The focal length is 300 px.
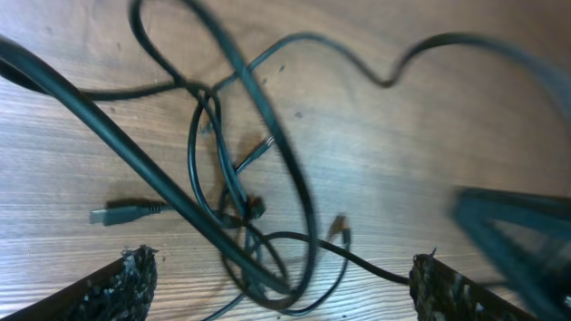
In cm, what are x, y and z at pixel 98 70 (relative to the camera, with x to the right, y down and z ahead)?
(-13.9, -6.7, 21.7)

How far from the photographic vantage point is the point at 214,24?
24.9 cm

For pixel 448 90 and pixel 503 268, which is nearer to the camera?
pixel 503 268

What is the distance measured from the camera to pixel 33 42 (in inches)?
7.79

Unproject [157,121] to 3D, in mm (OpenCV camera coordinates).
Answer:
(-105, -32, 242)

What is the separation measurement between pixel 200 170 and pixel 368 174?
0.205 metres

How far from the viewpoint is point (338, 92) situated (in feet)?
1.051

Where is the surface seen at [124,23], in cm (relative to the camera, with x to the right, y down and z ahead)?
(-12.0, -10.3, 21.9)

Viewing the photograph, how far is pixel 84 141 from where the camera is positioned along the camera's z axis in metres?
0.222

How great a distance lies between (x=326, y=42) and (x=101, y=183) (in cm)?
24.4

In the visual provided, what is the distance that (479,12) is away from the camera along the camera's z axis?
0.406 metres

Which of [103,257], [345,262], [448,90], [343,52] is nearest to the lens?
[103,257]

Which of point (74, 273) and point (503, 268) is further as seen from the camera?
point (74, 273)

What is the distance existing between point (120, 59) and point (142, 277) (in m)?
0.194

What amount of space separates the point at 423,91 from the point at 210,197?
0.985 ft

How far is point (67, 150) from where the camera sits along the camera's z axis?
21.8 cm

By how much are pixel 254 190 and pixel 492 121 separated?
1.376ft

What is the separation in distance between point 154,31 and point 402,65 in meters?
0.277

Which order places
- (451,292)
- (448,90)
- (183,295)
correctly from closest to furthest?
(451,292), (183,295), (448,90)

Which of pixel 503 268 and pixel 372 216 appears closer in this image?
pixel 503 268

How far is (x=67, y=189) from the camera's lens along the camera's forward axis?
0.222m

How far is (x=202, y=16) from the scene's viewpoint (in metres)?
0.243

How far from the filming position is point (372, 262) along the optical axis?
401 mm
